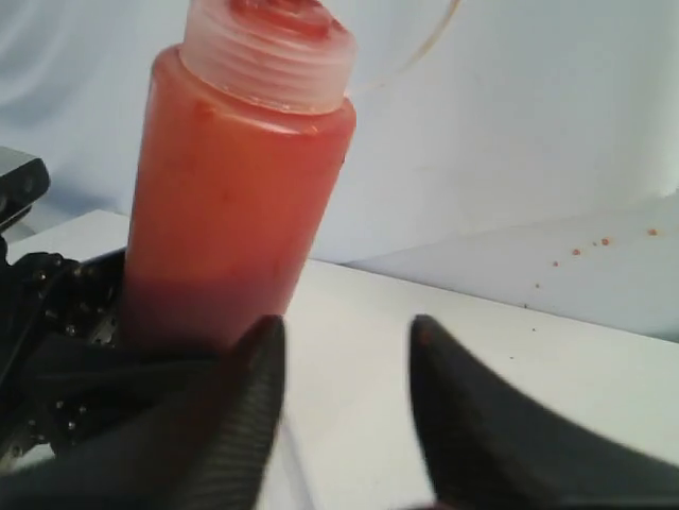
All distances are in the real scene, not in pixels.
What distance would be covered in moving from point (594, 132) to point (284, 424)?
361 mm

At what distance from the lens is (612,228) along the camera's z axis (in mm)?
498

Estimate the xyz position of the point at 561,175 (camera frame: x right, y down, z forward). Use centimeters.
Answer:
(19.9, -5.0, 46.9)

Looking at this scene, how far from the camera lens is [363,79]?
55.4cm

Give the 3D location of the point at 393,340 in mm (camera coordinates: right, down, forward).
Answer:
(59, 117, 565)

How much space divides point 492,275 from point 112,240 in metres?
0.615

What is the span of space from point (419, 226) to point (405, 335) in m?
0.126

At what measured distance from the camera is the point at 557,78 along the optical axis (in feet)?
1.408

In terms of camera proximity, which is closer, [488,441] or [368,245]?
[488,441]

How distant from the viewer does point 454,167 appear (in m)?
0.541

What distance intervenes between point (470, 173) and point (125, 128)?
554mm

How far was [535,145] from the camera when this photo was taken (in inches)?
18.55

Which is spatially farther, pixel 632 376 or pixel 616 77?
pixel 632 376

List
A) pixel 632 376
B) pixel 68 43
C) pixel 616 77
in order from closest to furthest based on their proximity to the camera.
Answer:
pixel 616 77 → pixel 632 376 → pixel 68 43

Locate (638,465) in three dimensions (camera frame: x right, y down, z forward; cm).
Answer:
(3.4, 2.6, 5.9)

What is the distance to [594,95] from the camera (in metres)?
0.413

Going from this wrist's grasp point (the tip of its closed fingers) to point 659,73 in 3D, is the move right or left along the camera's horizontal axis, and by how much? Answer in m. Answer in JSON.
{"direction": "right", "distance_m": 0.221}

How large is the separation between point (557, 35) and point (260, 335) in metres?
0.402

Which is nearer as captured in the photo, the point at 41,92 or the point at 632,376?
the point at 632,376

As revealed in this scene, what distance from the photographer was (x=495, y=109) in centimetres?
48.1

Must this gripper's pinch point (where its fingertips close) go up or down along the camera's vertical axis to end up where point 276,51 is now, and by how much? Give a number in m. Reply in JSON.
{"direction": "up", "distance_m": 0.071}

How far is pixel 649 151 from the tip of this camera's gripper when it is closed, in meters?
0.363

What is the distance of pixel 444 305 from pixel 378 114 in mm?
234

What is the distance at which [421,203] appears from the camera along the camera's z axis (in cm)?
59.0

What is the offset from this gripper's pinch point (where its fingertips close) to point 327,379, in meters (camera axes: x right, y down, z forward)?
(-0.013, 0.112, 0.397)

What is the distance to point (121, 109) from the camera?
31.54 inches

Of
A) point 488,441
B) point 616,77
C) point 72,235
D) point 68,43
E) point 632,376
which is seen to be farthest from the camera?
point 72,235
